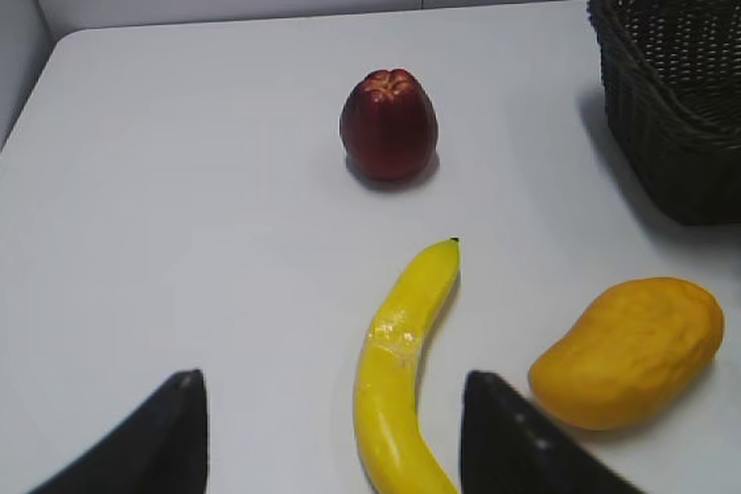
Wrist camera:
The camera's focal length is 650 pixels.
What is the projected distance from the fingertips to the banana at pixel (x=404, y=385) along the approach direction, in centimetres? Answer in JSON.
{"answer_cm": 19.8}
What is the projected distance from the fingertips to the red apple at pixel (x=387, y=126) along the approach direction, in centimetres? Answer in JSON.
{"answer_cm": 35.2}
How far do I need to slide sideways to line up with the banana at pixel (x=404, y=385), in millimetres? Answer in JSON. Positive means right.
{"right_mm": 43}
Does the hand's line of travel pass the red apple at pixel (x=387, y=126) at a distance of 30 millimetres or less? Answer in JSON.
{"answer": false}
